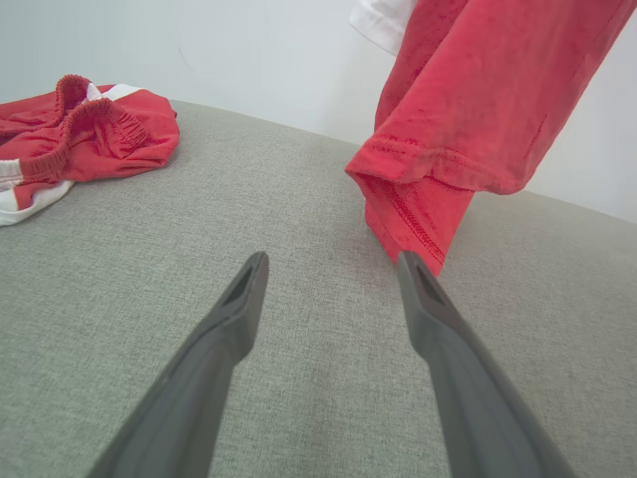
range to pixel (399, 356) ... 7.3 inches
real distance pixel (399, 356) to pixel (42, 123) ... 14.1 inches
depth to pixel (180, 58) ... 23.4 inches
depth reading for pixel (320, 285) ... 8.4 inches
camera-to-pixel (259, 279) distance ... 3.8 inches
